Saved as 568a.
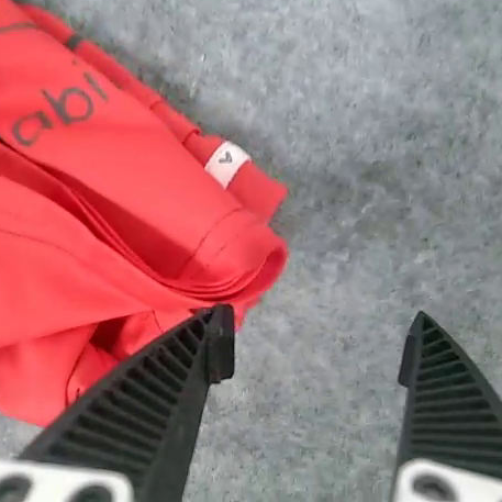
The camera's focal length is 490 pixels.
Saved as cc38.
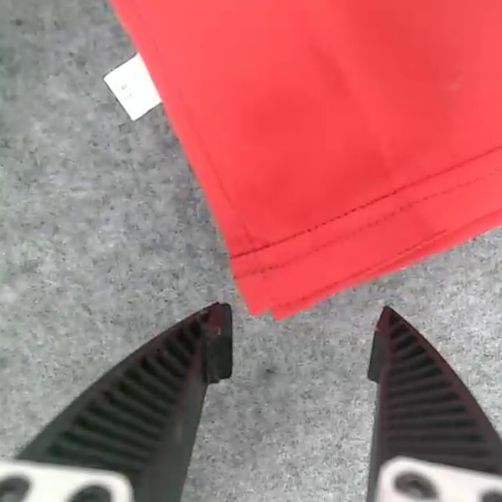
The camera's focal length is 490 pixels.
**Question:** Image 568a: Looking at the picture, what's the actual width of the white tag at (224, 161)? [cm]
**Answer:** Around 1.4 centimeters across.

